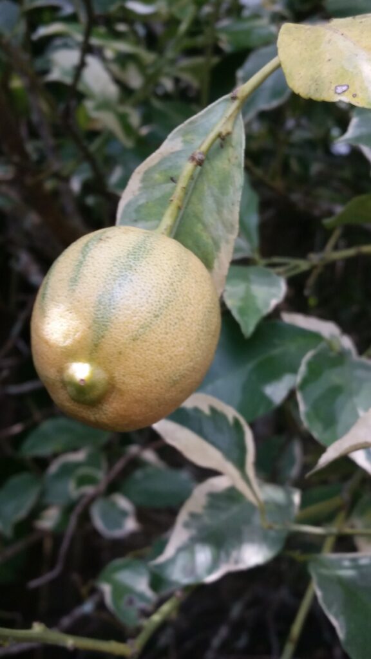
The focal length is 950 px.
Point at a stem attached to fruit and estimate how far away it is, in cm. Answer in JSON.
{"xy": [209, 142], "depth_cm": 30.2}
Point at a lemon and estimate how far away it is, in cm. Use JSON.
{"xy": [124, 327], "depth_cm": 26.5}
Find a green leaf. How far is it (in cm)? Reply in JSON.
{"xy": [202, 194], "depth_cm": 31.0}
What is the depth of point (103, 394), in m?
0.268
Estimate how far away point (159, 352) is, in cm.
26.7
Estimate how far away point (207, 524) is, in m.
0.403
